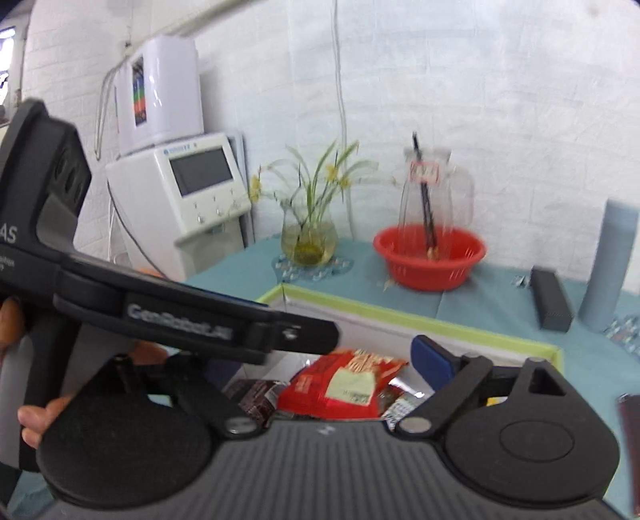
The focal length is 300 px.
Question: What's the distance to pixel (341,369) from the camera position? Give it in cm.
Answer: 22.9 centimeters

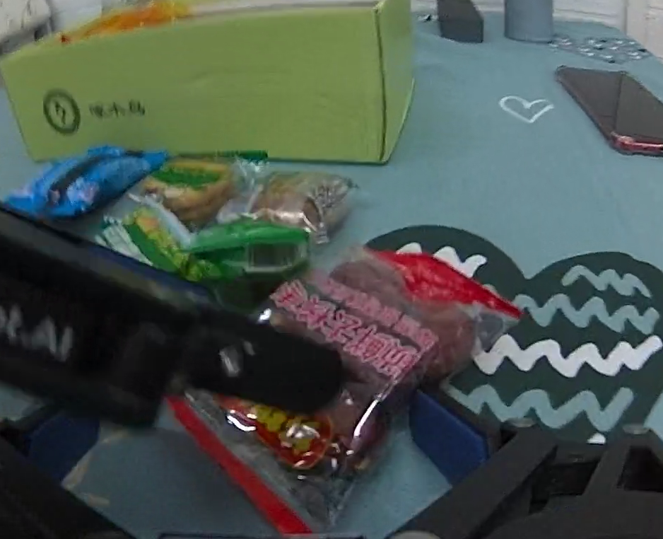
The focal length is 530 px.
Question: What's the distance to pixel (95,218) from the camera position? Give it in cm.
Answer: 28.3 centimeters

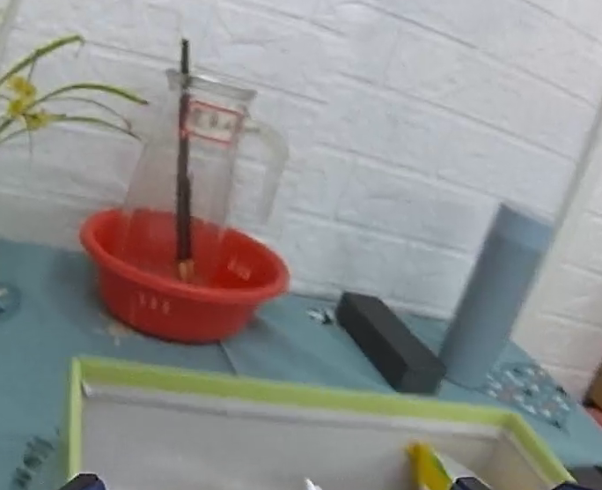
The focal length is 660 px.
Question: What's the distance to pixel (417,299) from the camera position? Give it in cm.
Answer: 79.5 centimeters

